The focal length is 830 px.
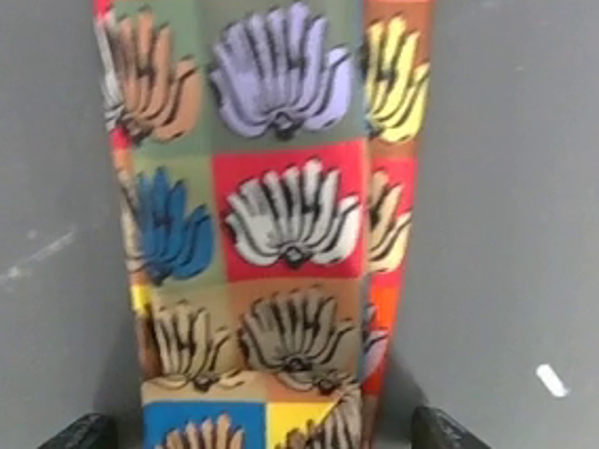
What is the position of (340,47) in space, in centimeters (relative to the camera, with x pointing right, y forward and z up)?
(0.5, 10.9, 2.2)

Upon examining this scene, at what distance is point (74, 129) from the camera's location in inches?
4.81

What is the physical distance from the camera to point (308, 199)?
0.116m

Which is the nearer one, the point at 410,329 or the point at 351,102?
the point at 351,102

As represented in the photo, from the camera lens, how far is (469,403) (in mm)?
144

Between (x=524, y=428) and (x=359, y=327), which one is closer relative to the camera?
(x=359, y=327)

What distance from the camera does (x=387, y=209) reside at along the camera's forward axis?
0.410 ft

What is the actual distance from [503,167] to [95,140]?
2.40 inches

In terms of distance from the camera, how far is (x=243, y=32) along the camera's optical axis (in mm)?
108

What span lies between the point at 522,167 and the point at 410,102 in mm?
22

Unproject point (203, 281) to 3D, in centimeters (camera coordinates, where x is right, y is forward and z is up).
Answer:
(-1.4, 12.1, -0.9)

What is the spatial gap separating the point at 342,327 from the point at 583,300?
0.042 metres

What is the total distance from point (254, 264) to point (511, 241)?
4.2 cm

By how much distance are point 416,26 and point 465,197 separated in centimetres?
2.8

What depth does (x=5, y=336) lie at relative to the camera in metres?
0.136

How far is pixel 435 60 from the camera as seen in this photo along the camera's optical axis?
121 millimetres

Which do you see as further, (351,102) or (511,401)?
(511,401)

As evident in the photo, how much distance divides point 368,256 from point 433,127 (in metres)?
0.021

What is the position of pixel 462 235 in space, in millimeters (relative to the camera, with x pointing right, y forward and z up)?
(26, 131, -2)

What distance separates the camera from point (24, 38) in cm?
11.7

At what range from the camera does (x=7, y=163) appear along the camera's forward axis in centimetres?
12.4
